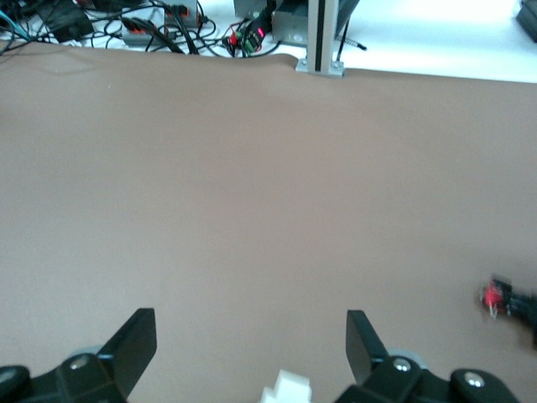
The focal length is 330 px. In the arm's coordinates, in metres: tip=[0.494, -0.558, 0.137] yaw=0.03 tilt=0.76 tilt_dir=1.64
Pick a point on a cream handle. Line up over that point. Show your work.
Cream handle: at (284, 389)
Going straight down, the gripper lands at: (268, 382)
Gap right in the image ≈ 0.015 m
Gap up in the image ≈ -0.008 m
Image right, in the arm's axes = (cos(yaw), sin(yaw)) = (cos(0.03), sin(0.03)) = (1.000, 0.030)
Image up, in the arm's axes = (-sin(yaw), cos(yaw)) = (-0.030, 1.000)
Move = gap right × image right + gap up × image up = 0.015 × (1.000, 0.030) + (-0.008) × (-0.030, 1.000) = (0.015, -0.008) m
Goal = tip + move = (0.494, -0.558) + (0.015, -0.008) = (0.509, -0.566) m
Length of the move = √(0.015² + (-0.008)²) = 0.017 m
Already lined up (within 0.02 m)? 0.017 < 0.02, so yes
